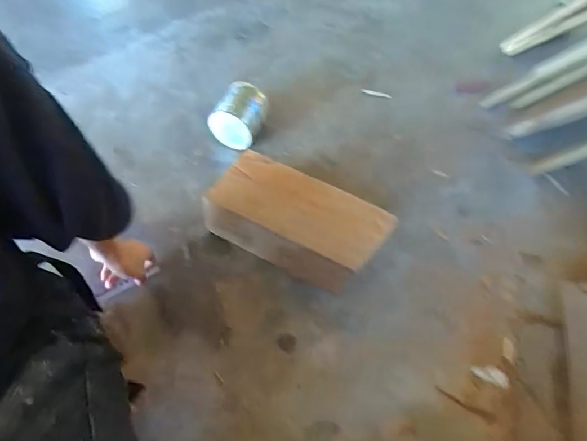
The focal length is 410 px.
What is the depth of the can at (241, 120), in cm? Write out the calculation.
Endpoints: (258, 89), (221, 143)
Real span ≈ 15.3 cm
Span in pixels = √((258 − 221)² + (143 − 89)²) = 65 px
Depth = focal length × real span / span in pixels = 410 × 15.3 / 65 = 96.5 cm
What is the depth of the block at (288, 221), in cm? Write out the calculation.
Endpoints: (213, 185), (370, 259)
Real span ≈ 32.7 cm
Span in pixels = √((370 − 213)² + (259 − 185)²) = 174 px
Depth = focal length × real span / span in pixels = 410 × 32.7 / 174 = 77.1 cm
